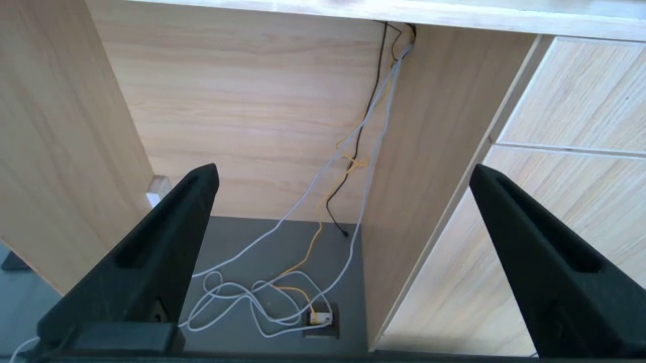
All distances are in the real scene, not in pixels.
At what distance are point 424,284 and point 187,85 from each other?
75.7cm

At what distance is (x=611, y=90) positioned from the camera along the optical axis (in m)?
0.35

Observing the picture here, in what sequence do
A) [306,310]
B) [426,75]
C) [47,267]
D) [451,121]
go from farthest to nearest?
[306,310] → [47,267] → [426,75] → [451,121]

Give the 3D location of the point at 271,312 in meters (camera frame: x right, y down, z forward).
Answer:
(-0.152, 0.368, 1.072)

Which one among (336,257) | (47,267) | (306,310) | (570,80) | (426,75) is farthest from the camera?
(336,257)

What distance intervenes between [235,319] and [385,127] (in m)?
0.72

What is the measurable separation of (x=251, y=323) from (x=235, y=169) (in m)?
0.48

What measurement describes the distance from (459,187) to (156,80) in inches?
31.44

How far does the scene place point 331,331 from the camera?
104.5cm

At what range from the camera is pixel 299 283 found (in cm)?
112.8

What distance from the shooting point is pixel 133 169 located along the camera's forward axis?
100.8 cm

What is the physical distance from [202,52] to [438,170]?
25.07 inches

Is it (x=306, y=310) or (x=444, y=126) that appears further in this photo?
(x=306, y=310)

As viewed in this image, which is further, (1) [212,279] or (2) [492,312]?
(1) [212,279]

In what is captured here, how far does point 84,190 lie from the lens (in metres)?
0.81

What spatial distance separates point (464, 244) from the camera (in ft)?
1.83

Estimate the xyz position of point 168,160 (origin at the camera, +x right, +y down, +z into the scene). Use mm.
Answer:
(-485, -104, 1102)

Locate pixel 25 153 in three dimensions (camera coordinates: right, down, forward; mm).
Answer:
(-555, -77, 657)

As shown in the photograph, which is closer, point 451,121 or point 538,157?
point 538,157

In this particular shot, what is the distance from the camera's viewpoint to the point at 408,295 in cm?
70.6

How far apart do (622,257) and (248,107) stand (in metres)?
0.86

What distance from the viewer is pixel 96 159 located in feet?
2.79

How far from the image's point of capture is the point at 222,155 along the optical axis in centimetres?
107.8
